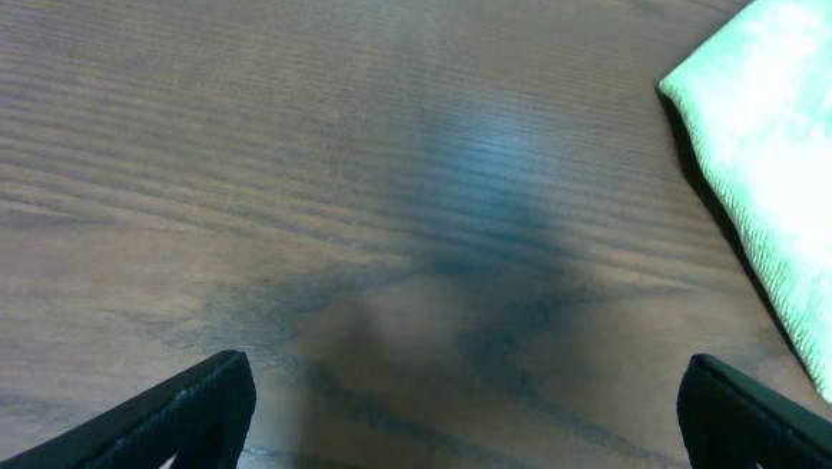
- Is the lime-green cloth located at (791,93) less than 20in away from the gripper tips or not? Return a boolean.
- true
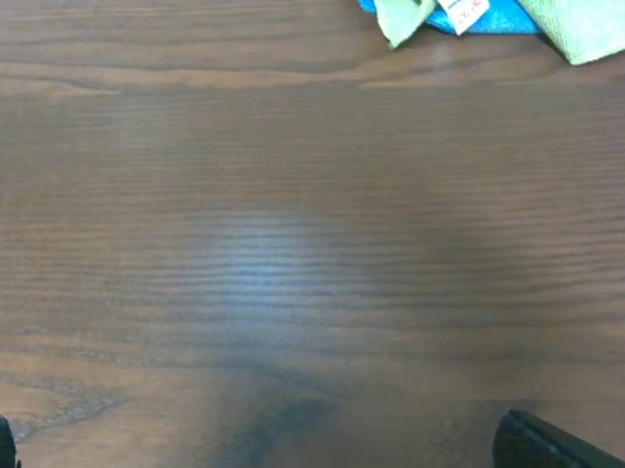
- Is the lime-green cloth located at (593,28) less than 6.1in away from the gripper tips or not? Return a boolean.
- false
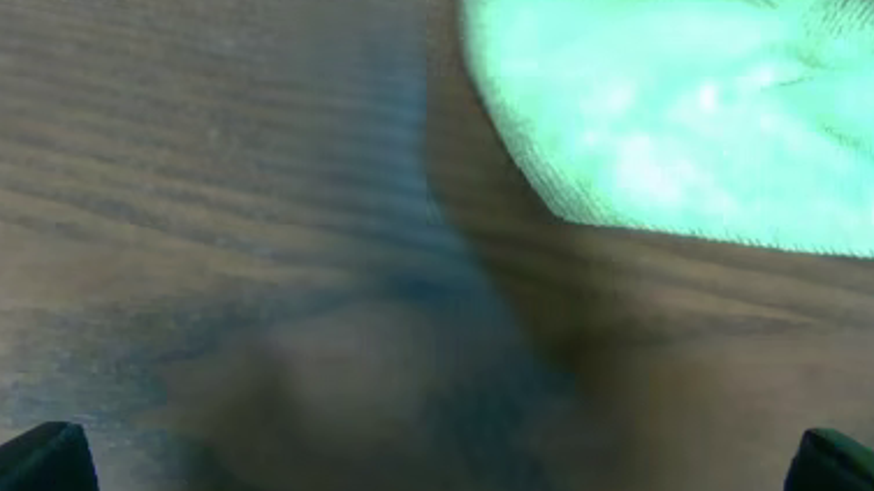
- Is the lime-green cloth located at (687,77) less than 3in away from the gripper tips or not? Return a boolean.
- false
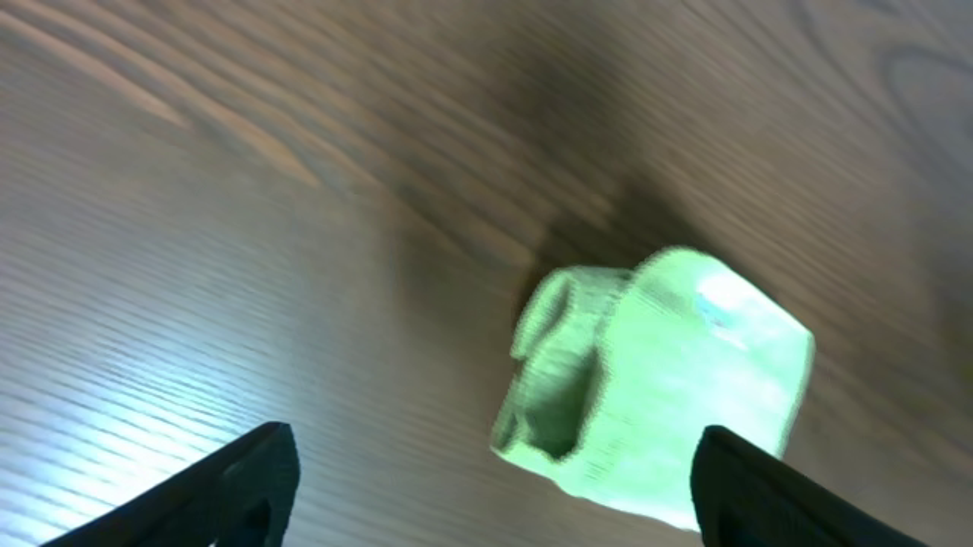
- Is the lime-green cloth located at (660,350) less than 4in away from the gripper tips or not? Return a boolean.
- false
